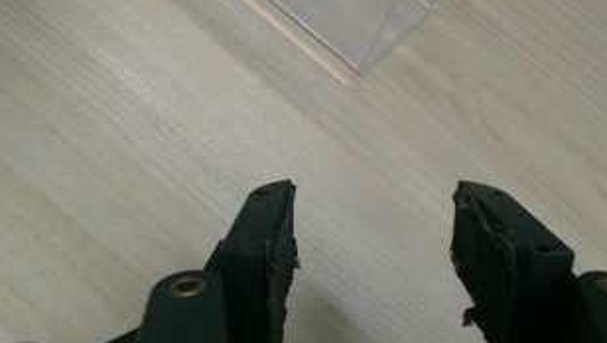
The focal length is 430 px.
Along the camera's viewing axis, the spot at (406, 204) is 0.16m out.
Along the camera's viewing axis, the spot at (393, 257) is 0.15m out.
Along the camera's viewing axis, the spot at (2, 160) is 0.13m out.
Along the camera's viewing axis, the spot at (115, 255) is 0.13m out.
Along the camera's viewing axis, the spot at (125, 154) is 0.14m out.
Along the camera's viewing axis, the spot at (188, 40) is 0.17m out.
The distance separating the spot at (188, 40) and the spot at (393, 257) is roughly 0.11m.
